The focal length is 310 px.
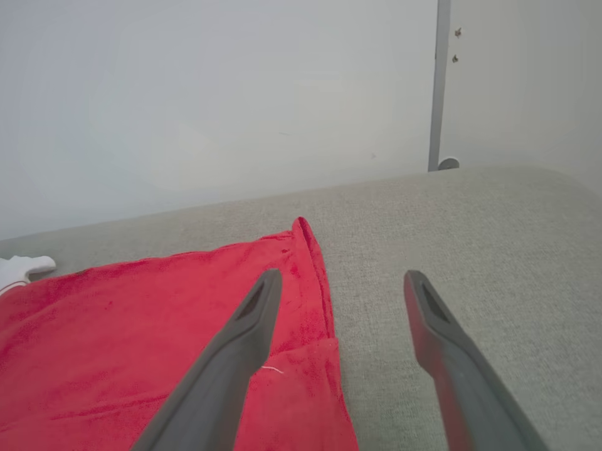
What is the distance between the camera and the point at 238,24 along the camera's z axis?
0.44 meters

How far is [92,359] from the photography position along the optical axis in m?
0.25

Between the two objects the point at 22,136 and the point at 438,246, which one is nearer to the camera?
the point at 438,246

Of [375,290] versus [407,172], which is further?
[407,172]

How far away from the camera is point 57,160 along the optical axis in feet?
1.87

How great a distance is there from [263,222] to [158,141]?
0.31 meters

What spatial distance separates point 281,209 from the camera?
0.37m

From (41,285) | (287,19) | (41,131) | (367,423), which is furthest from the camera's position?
(41,131)

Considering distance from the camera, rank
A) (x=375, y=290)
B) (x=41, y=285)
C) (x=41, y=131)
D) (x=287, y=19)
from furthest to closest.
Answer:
(x=41, y=131) → (x=287, y=19) → (x=41, y=285) → (x=375, y=290)

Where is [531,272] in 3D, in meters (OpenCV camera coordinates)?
(0.186, 0.038, 0.231)

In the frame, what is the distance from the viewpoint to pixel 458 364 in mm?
68

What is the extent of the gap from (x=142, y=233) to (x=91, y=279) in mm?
84

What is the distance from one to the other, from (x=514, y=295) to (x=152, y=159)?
0.57 metres

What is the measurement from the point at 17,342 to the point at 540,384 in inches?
15.12

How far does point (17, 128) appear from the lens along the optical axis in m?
0.54

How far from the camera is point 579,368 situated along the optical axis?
170 mm

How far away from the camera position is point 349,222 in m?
0.32

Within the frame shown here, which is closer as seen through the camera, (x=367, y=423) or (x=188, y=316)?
(x=367, y=423)

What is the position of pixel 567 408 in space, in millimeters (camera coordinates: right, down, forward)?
(150, 105, 156)

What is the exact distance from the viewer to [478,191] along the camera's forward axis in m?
0.33

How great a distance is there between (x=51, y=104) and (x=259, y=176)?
13.00 inches

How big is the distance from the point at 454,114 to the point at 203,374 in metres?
0.61

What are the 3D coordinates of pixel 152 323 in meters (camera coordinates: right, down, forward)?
(-0.118, 0.078, 0.263)
